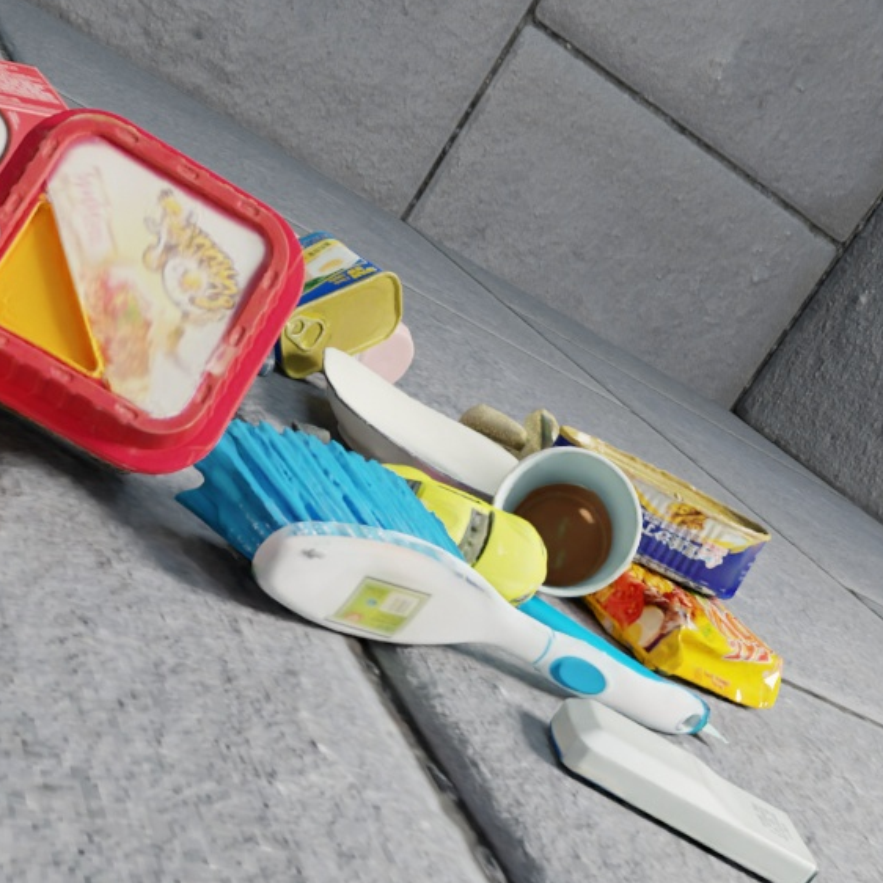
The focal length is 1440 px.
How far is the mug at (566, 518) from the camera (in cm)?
80.3
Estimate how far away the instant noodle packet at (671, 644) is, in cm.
88.5
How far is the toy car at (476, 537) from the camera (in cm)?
71.8
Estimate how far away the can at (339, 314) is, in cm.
101.5
